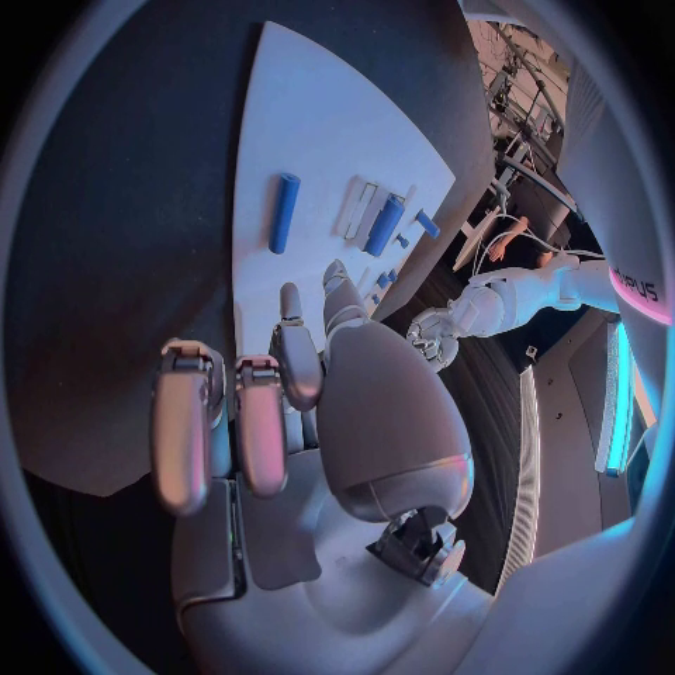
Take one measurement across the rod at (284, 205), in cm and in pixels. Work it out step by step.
Real size ≈ 4.9 cm
Edges: (276, 254), (290, 175)
Size in pixels = sqrt((290 - 276)^2 + (254 - 175)^2) = 80 px
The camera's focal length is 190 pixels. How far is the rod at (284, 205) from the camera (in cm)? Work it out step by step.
Depth = focal length * real size / size in pixels = 190 * 4.9 / 80 = 11.6 cm
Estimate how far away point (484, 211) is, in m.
1.12
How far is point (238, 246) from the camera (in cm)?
12.8
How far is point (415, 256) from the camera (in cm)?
44.5
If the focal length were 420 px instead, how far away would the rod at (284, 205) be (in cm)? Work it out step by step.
Depth = focal length * real size / size in pixels = 420 * 4.9 / 80 = 25.7 cm
